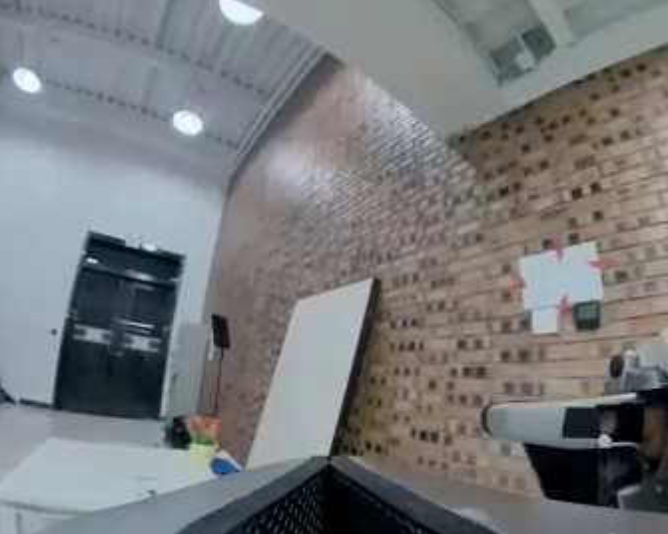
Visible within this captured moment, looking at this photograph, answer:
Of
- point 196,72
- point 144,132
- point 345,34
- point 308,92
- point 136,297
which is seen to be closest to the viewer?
point 345,34

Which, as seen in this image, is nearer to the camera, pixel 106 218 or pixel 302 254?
pixel 302 254

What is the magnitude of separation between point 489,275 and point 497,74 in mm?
1084

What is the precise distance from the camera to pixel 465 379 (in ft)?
3.84

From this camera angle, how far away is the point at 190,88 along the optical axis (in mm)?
5128

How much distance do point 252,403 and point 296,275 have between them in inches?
53.93

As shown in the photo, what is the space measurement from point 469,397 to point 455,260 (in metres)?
0.64

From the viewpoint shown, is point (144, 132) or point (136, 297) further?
point (144, 132)

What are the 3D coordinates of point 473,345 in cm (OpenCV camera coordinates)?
(59.9, 32.5, 119.6)

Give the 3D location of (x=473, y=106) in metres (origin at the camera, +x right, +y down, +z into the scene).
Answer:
(0.709, -0.836, 1.415)

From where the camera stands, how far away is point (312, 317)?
2.12 meters

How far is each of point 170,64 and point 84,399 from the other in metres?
5.99

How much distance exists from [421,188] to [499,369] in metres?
1.09

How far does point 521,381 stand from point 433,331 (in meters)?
0.48

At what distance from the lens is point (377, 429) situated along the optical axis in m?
1.46

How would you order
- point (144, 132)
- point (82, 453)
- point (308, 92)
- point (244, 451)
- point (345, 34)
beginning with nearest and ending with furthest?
point (82, 453)
point (345, 34)
point (244, 451)
point (308, 92)
point (144, 132)

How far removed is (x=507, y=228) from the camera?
1224 millimetres

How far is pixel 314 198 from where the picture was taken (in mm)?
2838

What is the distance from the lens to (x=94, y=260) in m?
4.74

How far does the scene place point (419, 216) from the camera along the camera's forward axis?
5.527 ft

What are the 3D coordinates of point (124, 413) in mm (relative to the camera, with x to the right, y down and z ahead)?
(-3829, 2577, 4377)

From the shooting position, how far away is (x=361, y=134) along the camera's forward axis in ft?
8.08

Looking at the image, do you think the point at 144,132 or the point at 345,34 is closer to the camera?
the point at 345,34
